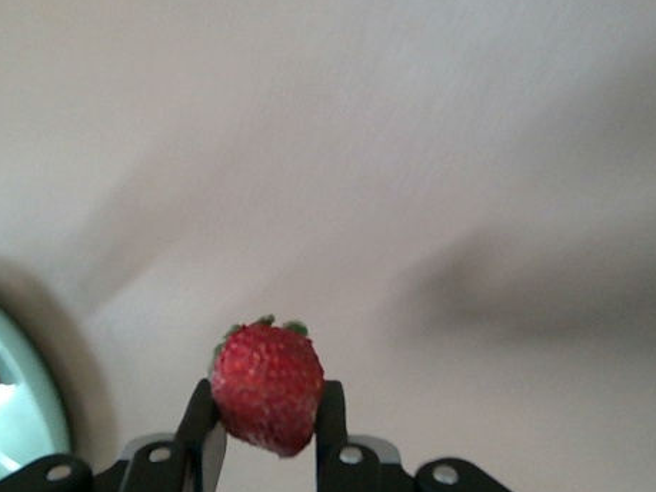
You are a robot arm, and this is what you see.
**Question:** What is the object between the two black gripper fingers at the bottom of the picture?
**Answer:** A strawberry

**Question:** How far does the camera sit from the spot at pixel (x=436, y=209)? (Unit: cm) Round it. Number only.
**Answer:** 21

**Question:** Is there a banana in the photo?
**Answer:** No

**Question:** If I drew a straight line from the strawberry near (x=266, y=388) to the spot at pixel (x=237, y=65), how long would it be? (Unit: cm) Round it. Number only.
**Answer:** 15

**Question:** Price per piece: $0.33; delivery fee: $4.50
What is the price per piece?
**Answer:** $0.33

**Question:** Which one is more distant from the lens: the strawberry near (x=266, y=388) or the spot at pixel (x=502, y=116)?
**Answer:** spot at pixel (x=502, y=116)

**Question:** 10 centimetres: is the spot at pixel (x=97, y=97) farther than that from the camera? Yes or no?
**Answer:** Yes.

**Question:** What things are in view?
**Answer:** A red strawberry, two black gripper fingers, part of a shiny pale green object and a plain pale surface are in view.

